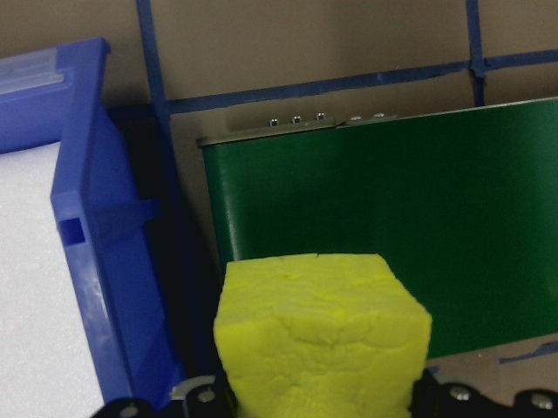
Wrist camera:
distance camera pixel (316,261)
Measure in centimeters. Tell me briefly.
Along the camera's viewing axis, pixel (316,261) is 15.3 cm out.

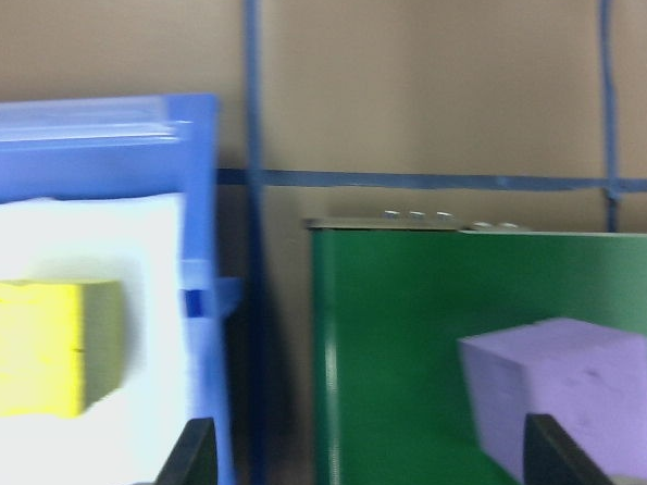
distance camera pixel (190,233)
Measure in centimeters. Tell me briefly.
Along the camera's viewing axis, pixel (190,233) is 20.0 cm out.

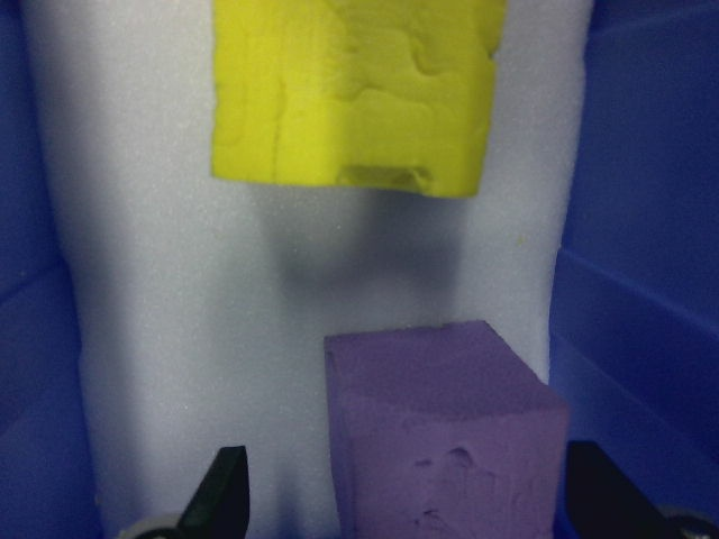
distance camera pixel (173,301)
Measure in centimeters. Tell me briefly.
Along the camera's viewing axis, pixel (173,301) is 17.3 cm out.

